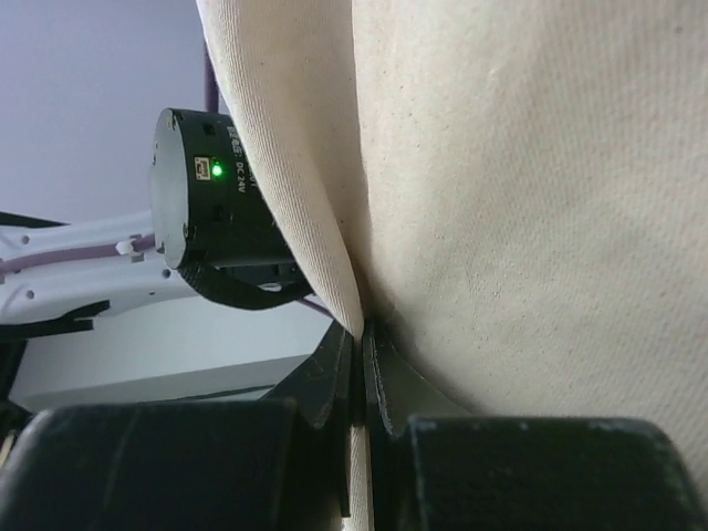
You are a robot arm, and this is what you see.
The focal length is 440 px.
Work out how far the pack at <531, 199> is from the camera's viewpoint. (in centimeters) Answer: 9.1 centimeters
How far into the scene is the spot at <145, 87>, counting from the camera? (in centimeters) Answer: 61.9 centimeters
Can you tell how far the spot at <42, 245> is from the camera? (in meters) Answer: 0.268 meters
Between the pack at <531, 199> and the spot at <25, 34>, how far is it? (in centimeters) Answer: 71.6 centimeters
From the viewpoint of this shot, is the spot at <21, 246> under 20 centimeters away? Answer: nope
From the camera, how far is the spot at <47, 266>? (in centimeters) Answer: 27.0 centimeters
